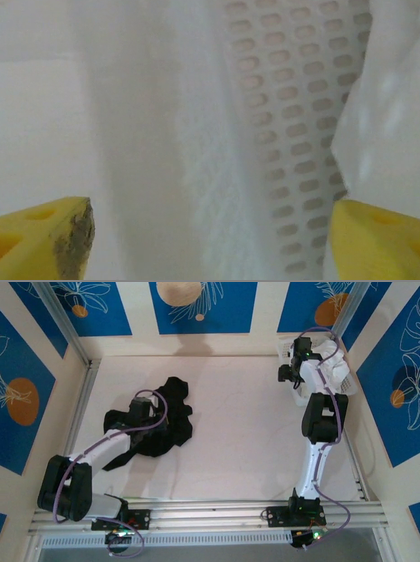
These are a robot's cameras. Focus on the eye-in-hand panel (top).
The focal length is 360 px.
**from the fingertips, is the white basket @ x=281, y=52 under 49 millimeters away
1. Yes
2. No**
2

